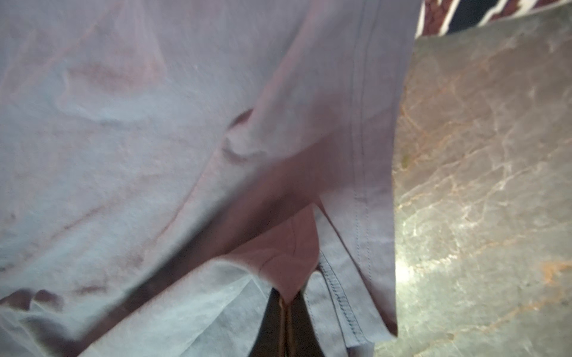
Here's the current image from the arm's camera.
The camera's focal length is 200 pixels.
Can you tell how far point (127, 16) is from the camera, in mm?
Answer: 139 mm.
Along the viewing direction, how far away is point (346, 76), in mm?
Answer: 126 mm.
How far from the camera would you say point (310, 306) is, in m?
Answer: 0.147 m.
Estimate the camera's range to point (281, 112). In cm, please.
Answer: 13.0 cm.
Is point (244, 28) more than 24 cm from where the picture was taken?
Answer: No.
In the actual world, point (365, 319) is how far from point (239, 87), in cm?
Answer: 17.2 cm.
